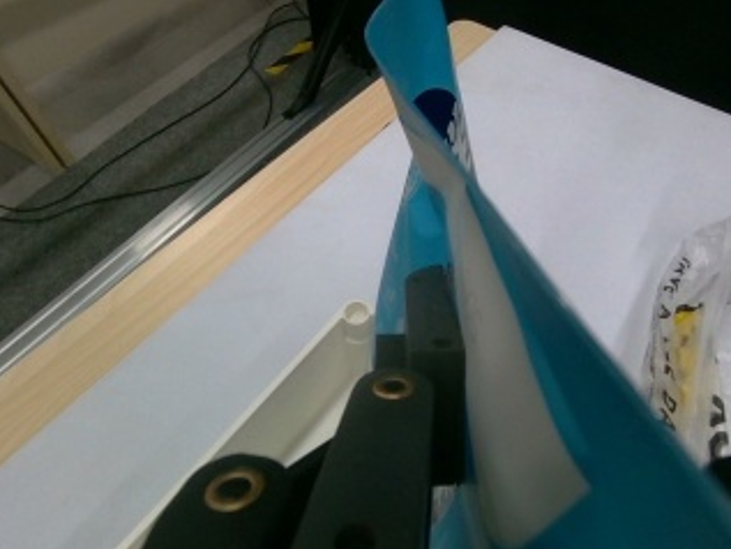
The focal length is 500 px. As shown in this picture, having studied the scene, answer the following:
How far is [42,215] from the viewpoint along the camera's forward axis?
1.358m

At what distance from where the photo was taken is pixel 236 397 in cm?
38.7

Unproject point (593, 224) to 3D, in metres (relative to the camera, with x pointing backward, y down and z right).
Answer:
(-0.466, -0.048, 0.220)

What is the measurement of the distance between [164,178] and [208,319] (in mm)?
1133

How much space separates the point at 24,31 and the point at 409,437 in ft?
5.002

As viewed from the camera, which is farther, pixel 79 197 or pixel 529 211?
pixel 79 197

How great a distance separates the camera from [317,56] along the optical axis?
1.528 m

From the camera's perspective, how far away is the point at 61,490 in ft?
1.173

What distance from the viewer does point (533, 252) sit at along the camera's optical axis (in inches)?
17.72

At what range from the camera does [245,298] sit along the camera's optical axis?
43.3 centimetres

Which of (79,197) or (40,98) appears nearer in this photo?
(79,197)

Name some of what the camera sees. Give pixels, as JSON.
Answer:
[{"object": "pouch", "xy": [522, 379]}]

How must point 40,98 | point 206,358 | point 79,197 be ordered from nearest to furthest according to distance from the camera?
point 206,358, point 79,197, point 40,98

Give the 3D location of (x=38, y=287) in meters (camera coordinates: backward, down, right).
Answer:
(-1.237, 0.030, -0.775)

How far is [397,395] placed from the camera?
0.231 feet

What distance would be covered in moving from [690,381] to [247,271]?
35.8 centimetres

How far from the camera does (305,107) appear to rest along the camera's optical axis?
1.562m

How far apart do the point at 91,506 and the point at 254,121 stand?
137.7 centimetres
